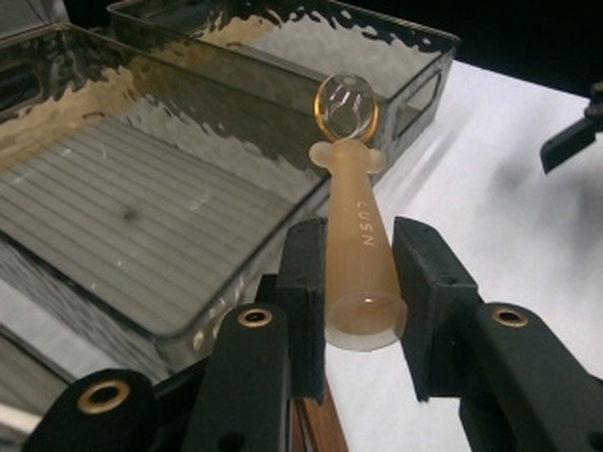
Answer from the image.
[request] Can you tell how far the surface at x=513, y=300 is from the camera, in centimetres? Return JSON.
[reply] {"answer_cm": 24.8}
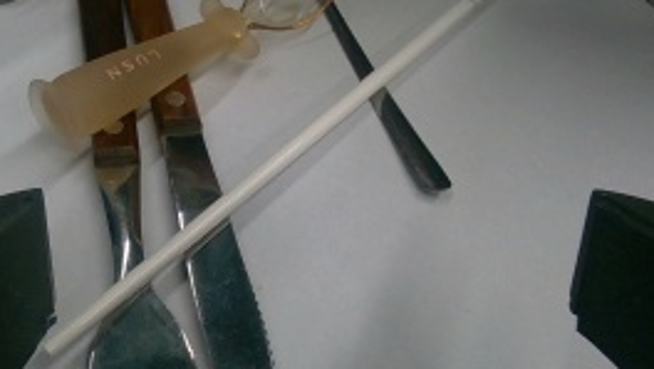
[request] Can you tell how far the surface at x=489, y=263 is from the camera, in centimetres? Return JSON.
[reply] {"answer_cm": 16.4}
